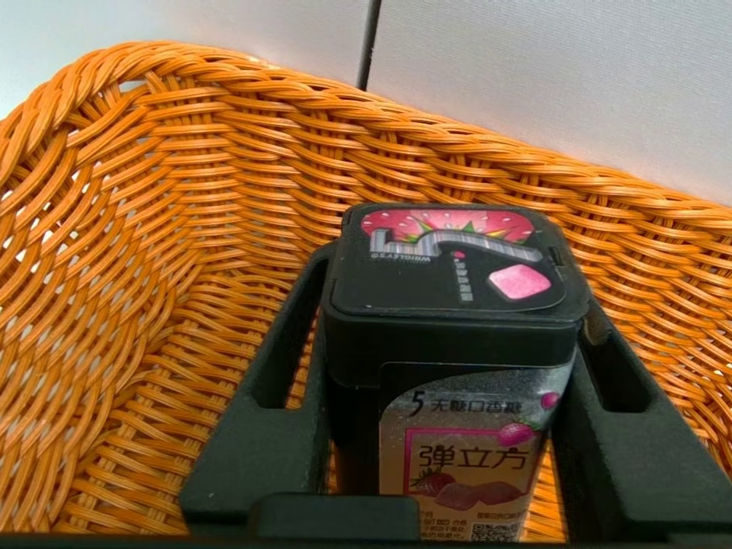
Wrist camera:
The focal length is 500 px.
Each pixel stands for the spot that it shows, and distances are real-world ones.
### How far are the point at (542, 338) and the point at (723, 494) from each other? A rough figure will do.
around 29 mm

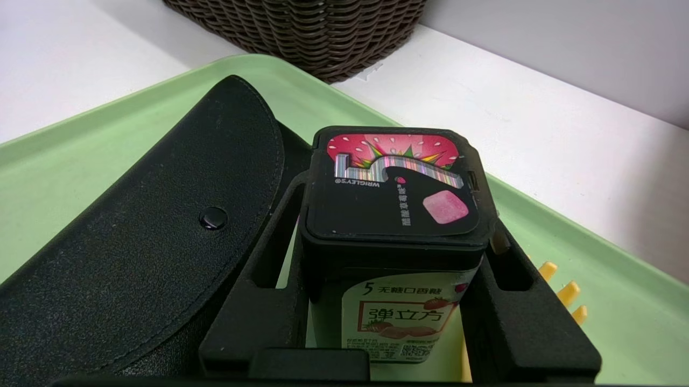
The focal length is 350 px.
### How far are the point at (667, 160) and the green tray at (65, 160) from each other? A rough figure will do.
around 366 mm

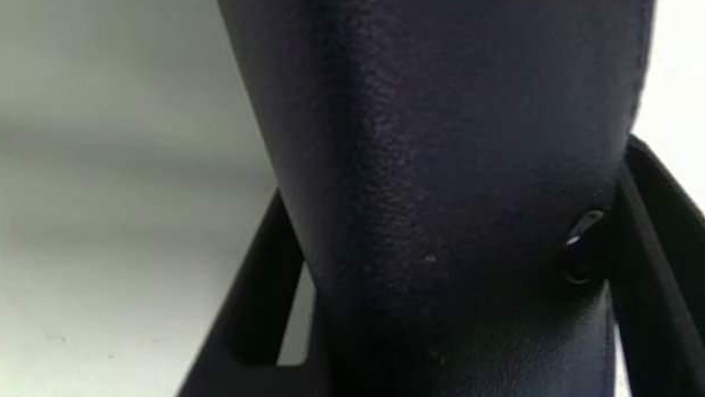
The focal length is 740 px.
### How far are the point at (33, 195) and the black case at (456, 34) from each other? A rough figure will do.
around 72 mm

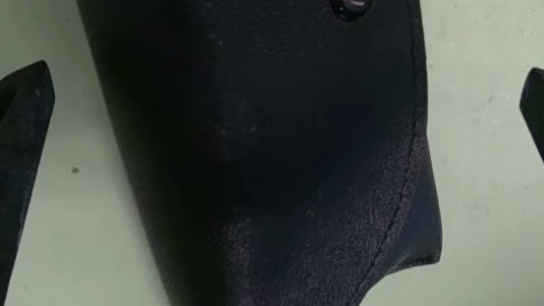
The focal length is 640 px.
### How far are the point at (515, 82) and the point at (79, 81) from each other? A rough figure will do.
around 115 mm

